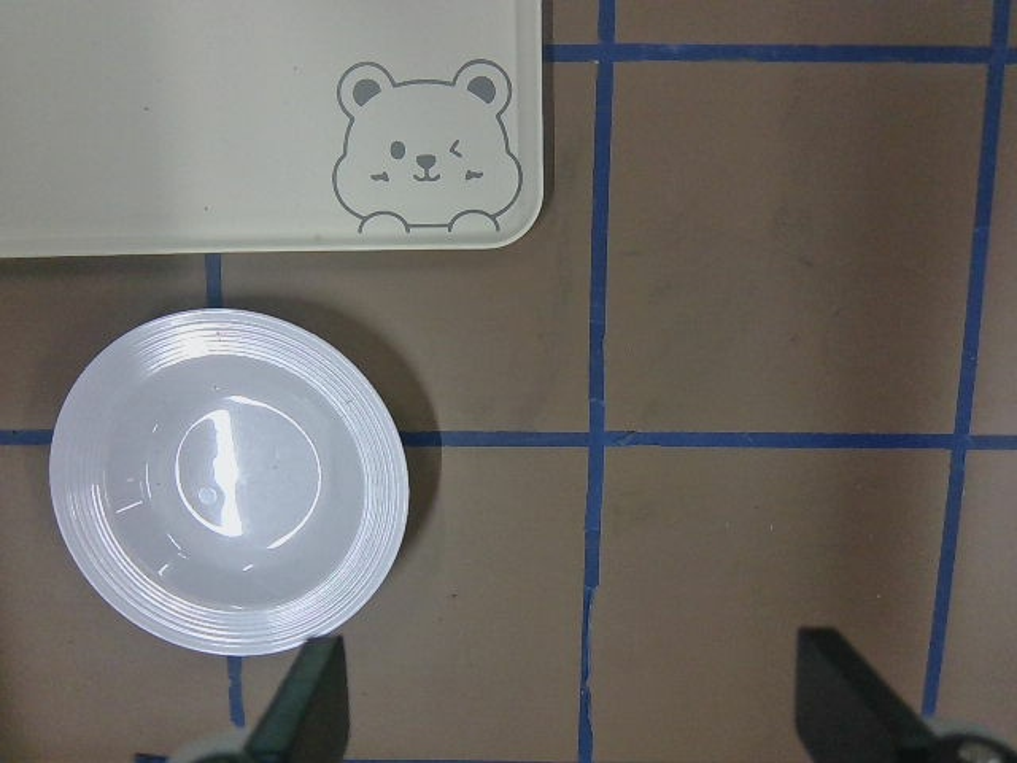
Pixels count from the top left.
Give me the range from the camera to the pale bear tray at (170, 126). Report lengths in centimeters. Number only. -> 44.8
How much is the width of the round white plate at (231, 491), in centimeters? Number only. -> 22.2
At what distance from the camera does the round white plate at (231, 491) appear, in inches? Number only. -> 19.1
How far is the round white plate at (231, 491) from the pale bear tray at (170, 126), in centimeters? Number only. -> 23.3
